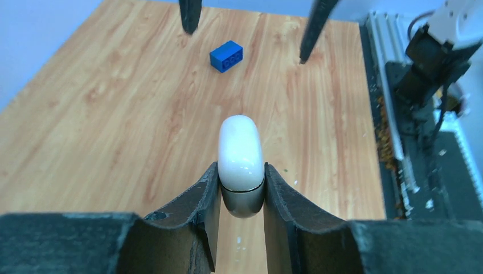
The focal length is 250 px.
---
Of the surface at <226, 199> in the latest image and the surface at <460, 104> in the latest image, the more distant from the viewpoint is the surface at <460, 104> in the latest image.
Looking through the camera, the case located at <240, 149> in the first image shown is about 114mm away.
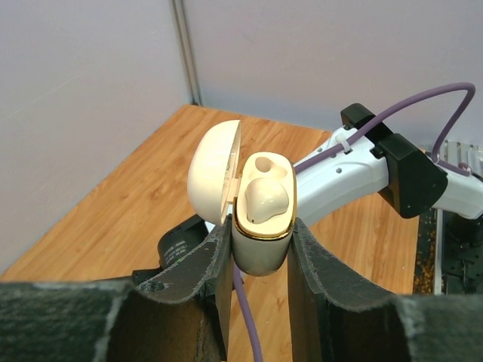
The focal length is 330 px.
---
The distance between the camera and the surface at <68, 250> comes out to 661mm.
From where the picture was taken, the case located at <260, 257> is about 98mm away.
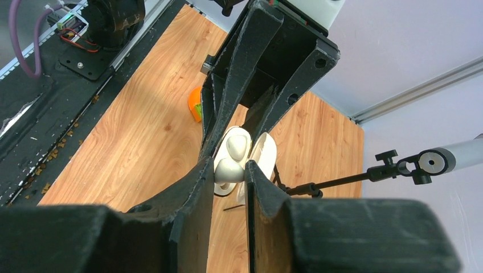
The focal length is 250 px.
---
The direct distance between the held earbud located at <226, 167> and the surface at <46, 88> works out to 443mm.
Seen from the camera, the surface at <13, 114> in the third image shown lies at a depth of 386mm.
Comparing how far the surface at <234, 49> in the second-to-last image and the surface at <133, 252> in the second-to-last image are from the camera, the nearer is the surface at <133, 252> in the second-to-last image.
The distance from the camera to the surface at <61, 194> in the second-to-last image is 715mm.
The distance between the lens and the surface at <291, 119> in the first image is 467mm.
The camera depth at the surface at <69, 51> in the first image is 563mm.
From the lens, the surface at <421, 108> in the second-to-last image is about 780mm away.
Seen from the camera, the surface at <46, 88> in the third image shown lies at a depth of 420mm.
